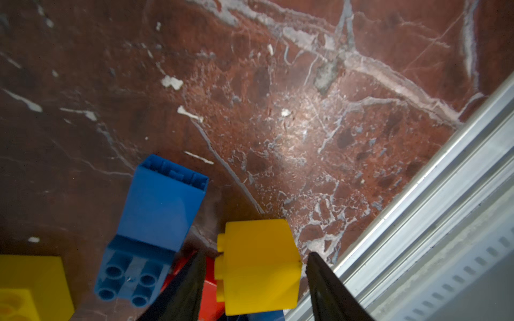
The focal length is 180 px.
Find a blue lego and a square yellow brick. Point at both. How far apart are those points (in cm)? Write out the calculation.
Blue lego: at (166, 192), depth: about 8.4 cm
Square yellow brick: at (257, 266), depth: about 8.5 cm
Gap across the image: about 5.4 cm
Depth gap = 8.5 - 8.4 = 0.1 cm
Total distance = sqrt(gap across the image^2 + depth gap^2) = sqrt(5.4^2 + 0.1^2) = 5.4 cm
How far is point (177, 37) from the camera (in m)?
0.077
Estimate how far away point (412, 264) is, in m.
0.144
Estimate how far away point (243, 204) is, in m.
0.110
